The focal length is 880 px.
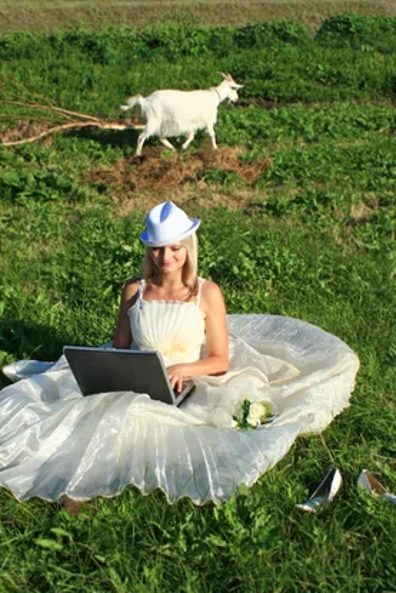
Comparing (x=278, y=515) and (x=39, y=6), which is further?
(x=39, y=6)

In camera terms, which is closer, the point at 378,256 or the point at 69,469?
the point at 69,469

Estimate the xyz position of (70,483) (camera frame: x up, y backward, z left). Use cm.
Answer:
(-83, -390, 56)

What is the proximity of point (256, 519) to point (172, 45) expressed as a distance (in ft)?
60.1

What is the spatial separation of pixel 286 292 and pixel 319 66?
12432 millimetres

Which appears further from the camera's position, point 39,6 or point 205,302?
point 39,6

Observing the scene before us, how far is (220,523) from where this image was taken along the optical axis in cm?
379

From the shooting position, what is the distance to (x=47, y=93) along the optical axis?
53.9 ft

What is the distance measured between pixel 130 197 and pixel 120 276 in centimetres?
310

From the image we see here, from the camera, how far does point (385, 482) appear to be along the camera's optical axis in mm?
4199

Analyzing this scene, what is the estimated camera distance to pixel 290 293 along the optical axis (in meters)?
6.77

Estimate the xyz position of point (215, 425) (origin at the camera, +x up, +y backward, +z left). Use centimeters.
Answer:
(-63, -434, -8)

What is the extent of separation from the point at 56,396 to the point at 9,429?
538 millimetres

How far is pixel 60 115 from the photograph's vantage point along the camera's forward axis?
13830 millimetres

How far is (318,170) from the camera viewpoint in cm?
1039

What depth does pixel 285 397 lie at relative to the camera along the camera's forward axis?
15.3ft

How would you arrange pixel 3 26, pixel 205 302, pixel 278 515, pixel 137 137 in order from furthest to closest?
pixel 3 26
pixel 137 137
pixel 205 302
pixel 278 515

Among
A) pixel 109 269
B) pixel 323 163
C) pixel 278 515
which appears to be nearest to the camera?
pixel 278 515

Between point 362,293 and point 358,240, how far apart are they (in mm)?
1294

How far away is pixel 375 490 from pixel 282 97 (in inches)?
523

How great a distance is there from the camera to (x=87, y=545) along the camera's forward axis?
3765 mm

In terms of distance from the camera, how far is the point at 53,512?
13.3 ft

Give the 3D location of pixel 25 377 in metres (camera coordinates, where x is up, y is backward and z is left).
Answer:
(-0.48, -5.17, 1.02)
